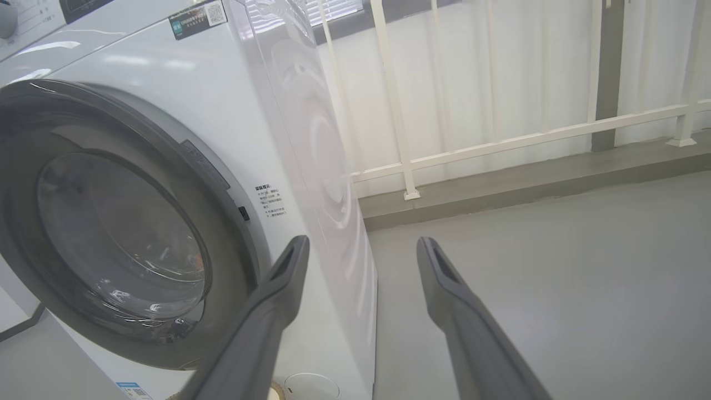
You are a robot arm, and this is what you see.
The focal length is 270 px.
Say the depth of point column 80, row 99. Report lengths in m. 0.282 metres
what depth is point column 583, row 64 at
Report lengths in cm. 106.1 centimetres
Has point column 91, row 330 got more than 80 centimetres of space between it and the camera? no
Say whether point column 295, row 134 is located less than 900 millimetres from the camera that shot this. yes
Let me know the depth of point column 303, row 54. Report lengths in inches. 20.4 inches
